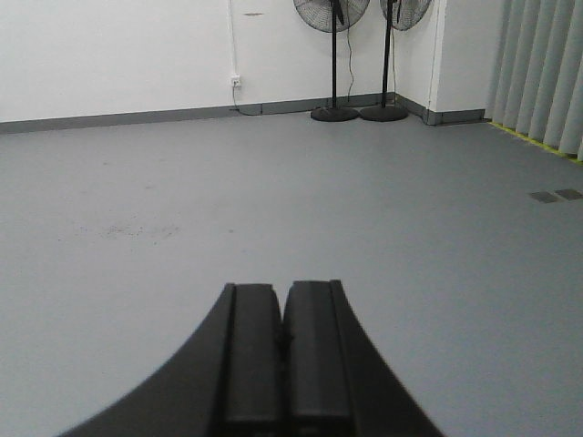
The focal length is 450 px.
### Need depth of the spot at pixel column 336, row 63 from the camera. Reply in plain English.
The scene depth at the spot at pixel column 336, row 63 is 3.80 m.

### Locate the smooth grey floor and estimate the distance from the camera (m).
column 274, row 182, 2.54 m

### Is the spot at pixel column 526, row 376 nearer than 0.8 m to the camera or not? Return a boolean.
False

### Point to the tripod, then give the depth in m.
There isn't a tripod in this view.

